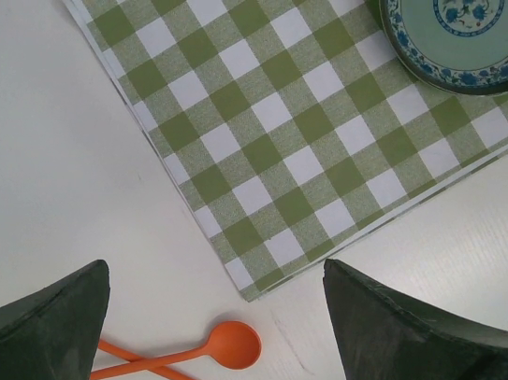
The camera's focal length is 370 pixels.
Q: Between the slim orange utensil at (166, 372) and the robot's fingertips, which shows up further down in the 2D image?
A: the slim orange utensil at (166, 372)
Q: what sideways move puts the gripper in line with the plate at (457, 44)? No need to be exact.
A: 19 cm right
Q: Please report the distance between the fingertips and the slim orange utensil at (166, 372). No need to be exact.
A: 19 cm
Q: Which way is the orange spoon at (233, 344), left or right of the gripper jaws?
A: right
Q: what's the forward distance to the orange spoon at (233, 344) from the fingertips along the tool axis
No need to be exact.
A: 3 cm
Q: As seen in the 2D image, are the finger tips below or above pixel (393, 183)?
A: below
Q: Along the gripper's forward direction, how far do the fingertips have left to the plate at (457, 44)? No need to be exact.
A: 21 cm
